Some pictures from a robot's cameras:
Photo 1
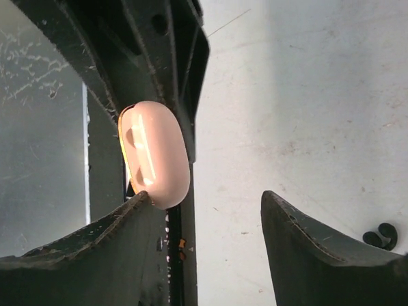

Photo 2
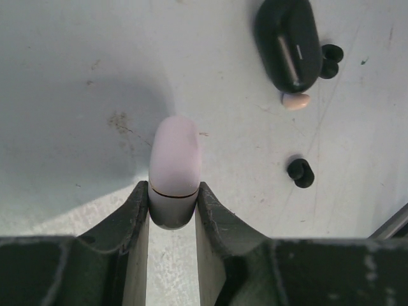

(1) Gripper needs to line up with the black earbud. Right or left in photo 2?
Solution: Right.
